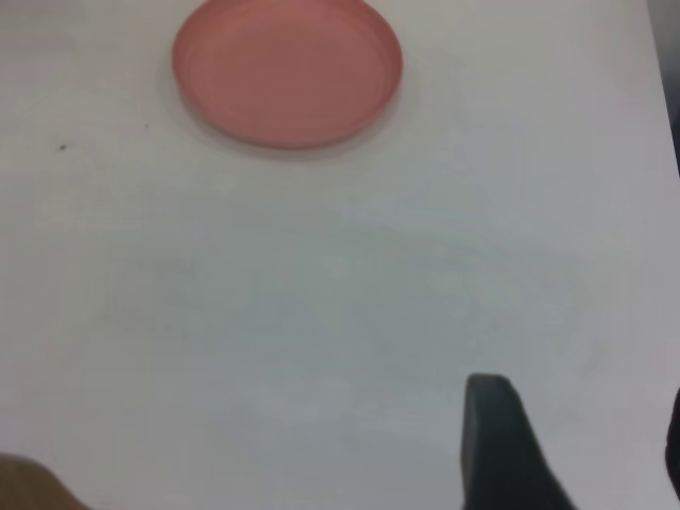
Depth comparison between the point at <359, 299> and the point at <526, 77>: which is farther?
The point at <526, 77> sits farther back.

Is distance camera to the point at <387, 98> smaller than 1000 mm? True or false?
true

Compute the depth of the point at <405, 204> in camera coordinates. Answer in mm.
It's 522 mm away.

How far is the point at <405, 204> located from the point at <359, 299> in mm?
Around 96 mm.

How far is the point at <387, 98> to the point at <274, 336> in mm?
They're about 241 mm apart.

